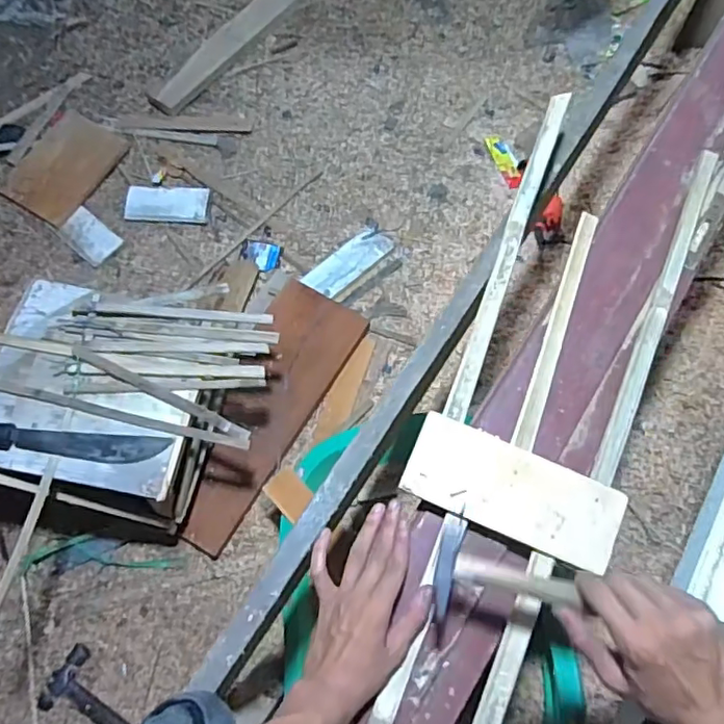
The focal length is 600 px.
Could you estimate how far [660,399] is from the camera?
3.205 ft

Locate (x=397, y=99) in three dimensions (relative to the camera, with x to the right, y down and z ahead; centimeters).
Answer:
(9.3, -67.8, 151.7)

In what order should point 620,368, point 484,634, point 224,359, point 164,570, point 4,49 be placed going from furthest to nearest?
point 4,49
point 164,570
point 224,359
point 620,368
point 484,634

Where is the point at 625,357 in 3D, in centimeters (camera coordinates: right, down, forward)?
(28.6, -0.6, 64.9)

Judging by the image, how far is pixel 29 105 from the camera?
1.555 m

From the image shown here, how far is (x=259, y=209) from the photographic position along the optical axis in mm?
1425

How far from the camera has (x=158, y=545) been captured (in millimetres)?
1177

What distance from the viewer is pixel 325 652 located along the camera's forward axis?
21.29 inches

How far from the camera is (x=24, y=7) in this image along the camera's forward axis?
1.653 meters

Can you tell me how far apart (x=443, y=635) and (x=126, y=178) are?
130.9 centimetres

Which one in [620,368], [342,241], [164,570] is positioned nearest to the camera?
[620,368]

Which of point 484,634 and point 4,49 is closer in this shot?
point 484,634

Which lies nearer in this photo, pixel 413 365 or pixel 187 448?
pixel 413 365

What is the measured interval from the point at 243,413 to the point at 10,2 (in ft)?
4.641

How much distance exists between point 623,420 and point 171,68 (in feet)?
4.958

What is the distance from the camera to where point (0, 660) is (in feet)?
3.655

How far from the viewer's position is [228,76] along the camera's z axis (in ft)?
5.151

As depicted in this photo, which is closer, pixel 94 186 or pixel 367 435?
pixel 367 435

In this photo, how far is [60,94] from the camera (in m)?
1.555

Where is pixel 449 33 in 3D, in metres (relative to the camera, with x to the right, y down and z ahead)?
(0.238, -0.888, 1.579)

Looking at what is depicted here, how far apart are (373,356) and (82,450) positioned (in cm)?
57.4

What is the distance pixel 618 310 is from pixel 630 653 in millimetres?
364

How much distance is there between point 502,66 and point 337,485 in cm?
135.1
